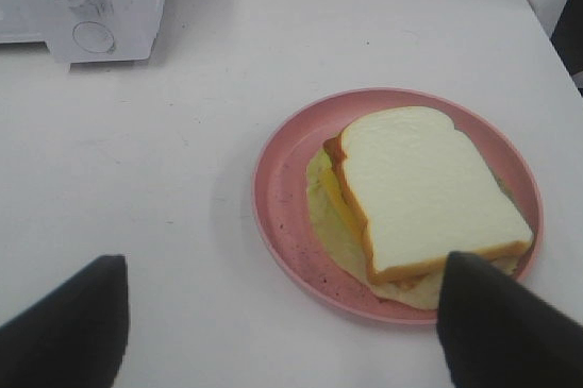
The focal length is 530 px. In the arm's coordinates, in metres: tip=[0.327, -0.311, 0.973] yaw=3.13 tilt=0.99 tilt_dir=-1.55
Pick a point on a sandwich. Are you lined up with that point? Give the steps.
Sandwich: pixel (422, 190)
Spot straight below the gripper: below the picture
Error right in the picture ~ 0.091 m
Error up in the picture ~ 0.146 m
Picture right, in the arm's axes = (cos(yaw), sin(yaw)) = (cos(3.13), sin(3.13)) = (-1.000, 0.012)
Picture up, in the arm's axes = (-sin(yaw), cos(yaw)) = (-0.012, -1.000)
Move = error right * picture right + error up * picture up = 0.091 * (-1.000, 0.012) + 0.146 * (-0.012, -1.000) = (-0.093, -0.145) m
New position = tip + move = (0.327, -0.311) + (-0.093, -0.145) = (0.234, -0.456) m
Length of the move = sqrt((-0.093)**2 + (-0.145)**2) = 0.172 m
Lined up (within 0.02 m)? 0.172 >= 0.02, so no
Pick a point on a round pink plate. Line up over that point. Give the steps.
Round pink plate: pixel (284, 196)
Spot straight below the gripper: below the picture
Error right in the picture ~ -0.004 m
Error up in the picture ~ 0.172 m
Picture right, in the arm's axes = (cos(yaw), sin(yaw)) = (cos(3.13), sin(3.13)) = (-1.000, 0.012)
Picture up, in the arm's axes = (-sin(yaw), cos(yaw)) = (-0.012, -1.000)
Move = error right * picture right + error up * picture up = -0.004 * (-1.000, 0.012) + 0.172 * (-0.012, -1.000) = (0.002, -0.172) m
New position = tip + move = (0.327, -0.311) + (0.002, -0.172) = (0.329, -0.483) m
Length of the move = sqrt(0.002**2 + (-0.172)**2) = 0.172 m
Already lined up (within 0.02 m)? 0.172 >= 0.02, so no
